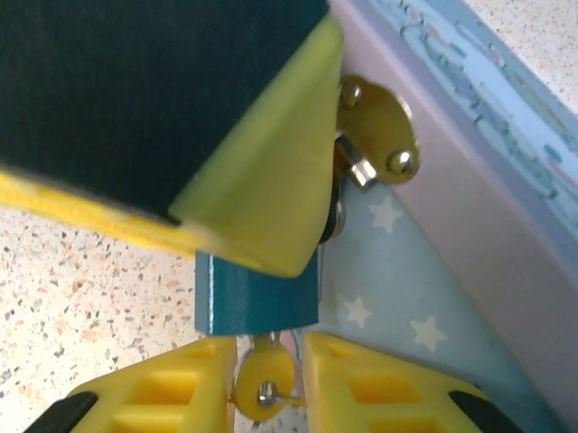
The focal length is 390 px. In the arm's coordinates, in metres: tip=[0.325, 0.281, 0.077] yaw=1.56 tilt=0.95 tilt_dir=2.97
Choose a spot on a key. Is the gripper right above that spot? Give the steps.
Key: pixel (263, 391)
Spot straight below the gripper: (270, 351)
Error right in the picture ≈ -0.005 m
Error up in the picture ≈ -0.010 m
Picture right, in the arm's axes = (cos(yaw), sin(yaw)) = (cos(1.56), sin(1.56)) = (0.011, 1.000)
Picture up, in the arm's axes = (-sin(yaw), cos(yaw)) = (-1.000, 0.011)
Move = error right × picture right + error up × picture up = -0.005 × (0.011, 1.000) + (-0.010) × (-1.000, 0.011) = (0.010, -0.005) m
Target = tip + move = (0.325, 0.281) + (0.010, -0.005) = (0.335, 0.276) m
Length of the move = √(0.010² + (-0.005)²) = 0.011 m
Lined up (within 0.02 m)? 0.011 < 0.02, so yes
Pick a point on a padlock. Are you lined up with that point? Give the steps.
Padlock: pixel (256, 302)
Spot straight below the gripper: (270, 351)
Error right in the picture ≈ -0.009 m
Error up in the picture ≈ 0.004 m
Picture right, in the arm's axes = (cos(yaw), sin(yaw)) = (cos(1.56), sin(1.56)) = (0.011, 1.000)
Picture up, in the arm's axes = (-sin(yaw), cos(yaw)) = (-1.000, 0.011)
Move = error right × picture right + error up × picture up = -0.009 × (0.011, 1.000) + 0.004 × (-1.000, 0.011) = (-0.004, -0.009) m
Target = tip + move = (0.325, 0.281) + (-0.004, -0.009) = (0.321, 0.272) m
Length of the move = √((-0.004)² + (-0.009)²) = 0.010 m
Lined up (within 0.02 m)? 0.010 < 0.02, so yes
